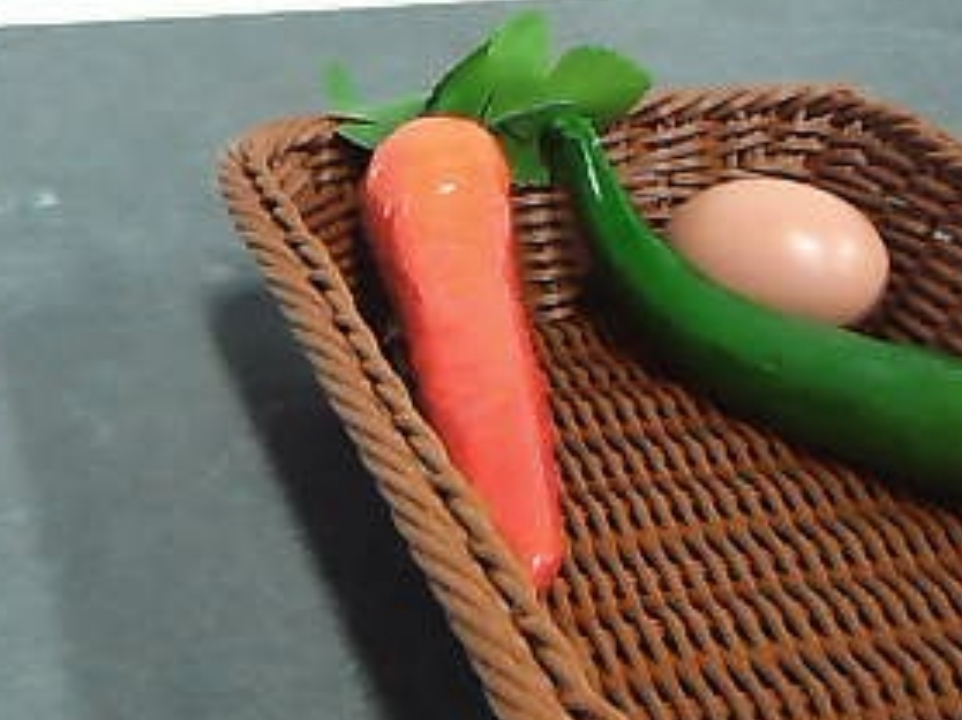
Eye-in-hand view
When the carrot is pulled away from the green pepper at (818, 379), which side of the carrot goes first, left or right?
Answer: Left
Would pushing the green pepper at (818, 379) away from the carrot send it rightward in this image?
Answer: Yes
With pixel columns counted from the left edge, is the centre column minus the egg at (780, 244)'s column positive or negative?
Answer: Negative
